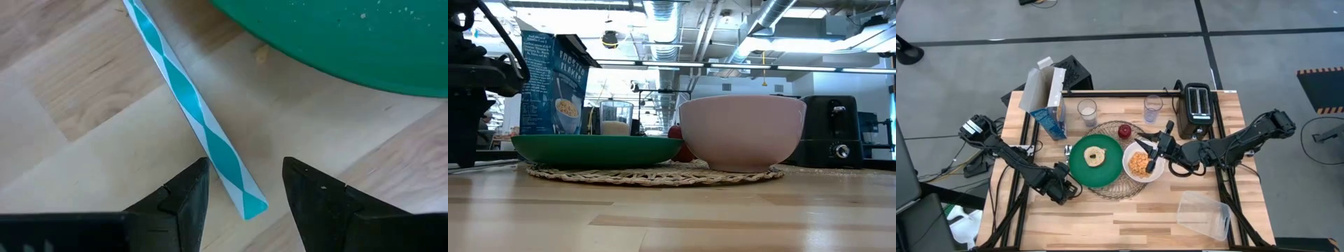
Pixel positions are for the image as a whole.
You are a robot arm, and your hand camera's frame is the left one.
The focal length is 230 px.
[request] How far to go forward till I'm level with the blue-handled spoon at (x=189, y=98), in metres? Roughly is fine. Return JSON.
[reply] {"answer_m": 0.01}
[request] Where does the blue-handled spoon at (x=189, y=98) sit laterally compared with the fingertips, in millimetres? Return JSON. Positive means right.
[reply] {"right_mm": -28}
